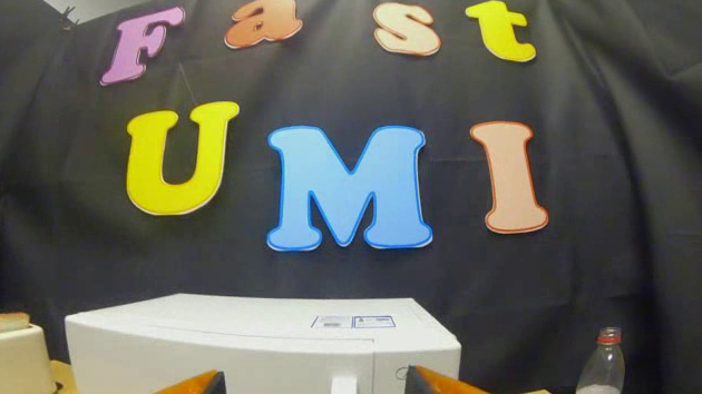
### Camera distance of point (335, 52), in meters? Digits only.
0.865

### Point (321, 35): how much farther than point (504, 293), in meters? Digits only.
0.207

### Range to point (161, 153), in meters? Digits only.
0.792

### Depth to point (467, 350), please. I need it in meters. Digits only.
0.646

